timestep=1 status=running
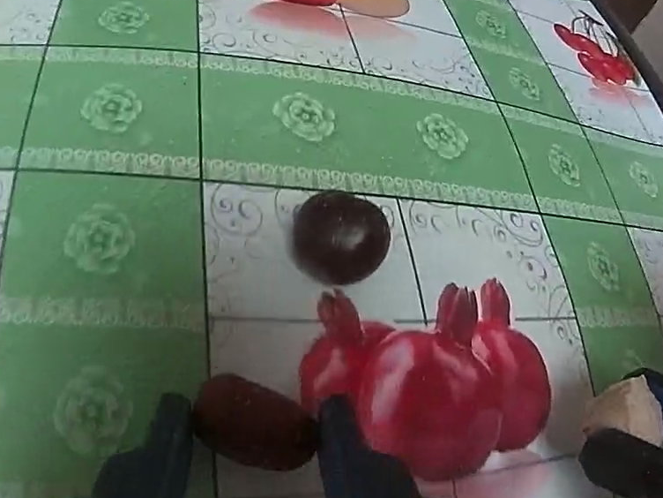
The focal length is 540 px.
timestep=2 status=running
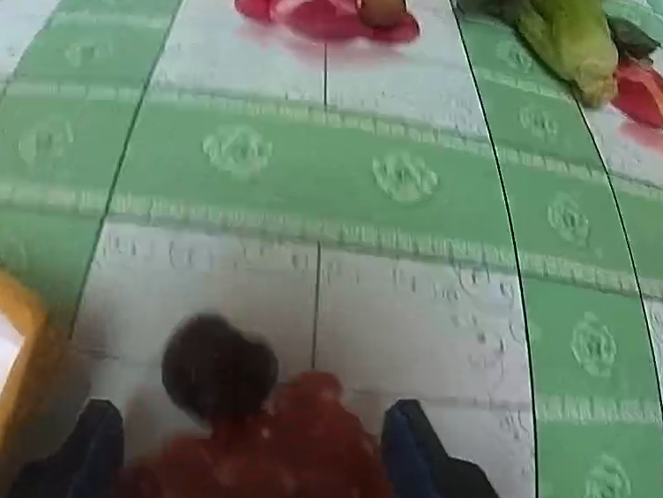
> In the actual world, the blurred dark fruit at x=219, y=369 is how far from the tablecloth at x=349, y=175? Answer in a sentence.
The straight-line distance between the blurred dark fruit at x=219, y=369 and the tablecloth at x=349, y=175 is 89 mm.
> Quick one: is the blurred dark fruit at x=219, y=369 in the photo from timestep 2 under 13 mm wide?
No
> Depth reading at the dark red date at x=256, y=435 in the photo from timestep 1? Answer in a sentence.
The camera sees the dark red date at x=256, y=435 in the photo from timestep 1 at a depth of 116 mm.
